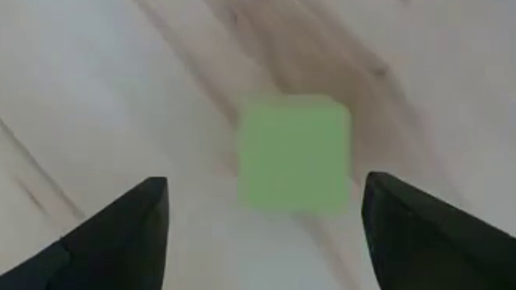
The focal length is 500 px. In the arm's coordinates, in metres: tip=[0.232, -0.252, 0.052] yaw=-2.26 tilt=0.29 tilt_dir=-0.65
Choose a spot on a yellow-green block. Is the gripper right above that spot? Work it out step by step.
Yellow-green block: pixel (293, 141)
Spot straight below the gripper: (260, 173)
Offset right in the picture ≈ 0.009 m
Offset up in the picture ≈ 0.008 m
Picture right, in the arm's axes = (cos(yaw), sin(yaw)) = (cos(-2.26), sin(-2.26)) = (-0.636, -0.772)
Picture up, in the arm's axes = (-sin(yaw), cos(yaw)) = (0.772, -0.636)
Move = offset right · picture right + offset up · picture up = 0.009 · (-0.636, -0.772) + 0.008 · (0.772, -0.636) = (0.000, -0.012) m
New position = tip + move = (0.232, -0.252) + (0.000, -0.012) = (0.232, -0.264) m
Distance to move = √(0.000² + (-0.012)²) = 0.012 m
Lined up (within 0.02 m)? 0.012 < 0.02, so yes
